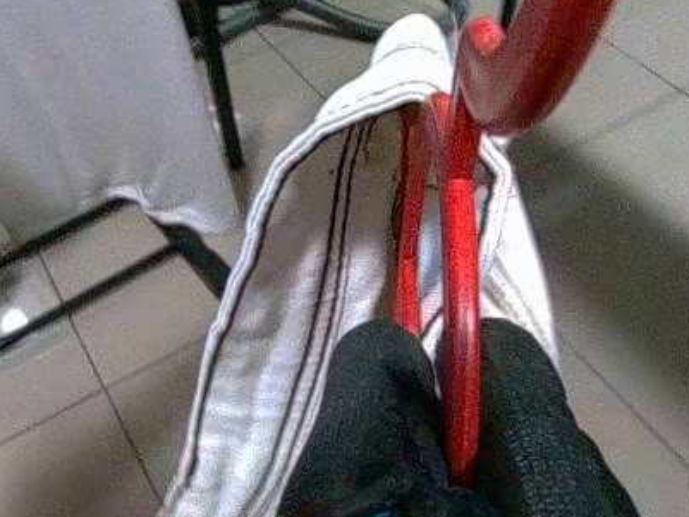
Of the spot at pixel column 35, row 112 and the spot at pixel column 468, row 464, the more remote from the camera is the spot at pixel column 35, row 112.
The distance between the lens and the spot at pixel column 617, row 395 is eighty-three centimetres.
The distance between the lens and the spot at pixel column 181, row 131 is ninety-one centimetres.
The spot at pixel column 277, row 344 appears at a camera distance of thirteen centimetres.
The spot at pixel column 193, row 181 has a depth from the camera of ninety-eight centimetres.
